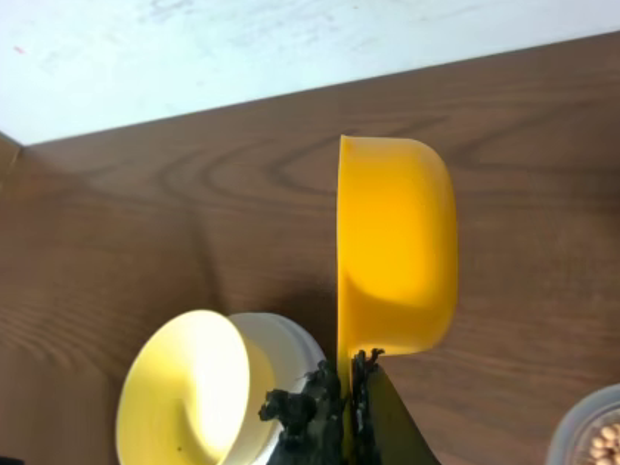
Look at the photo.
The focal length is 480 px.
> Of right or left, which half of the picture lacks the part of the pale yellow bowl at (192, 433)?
right
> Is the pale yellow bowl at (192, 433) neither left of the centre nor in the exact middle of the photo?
no
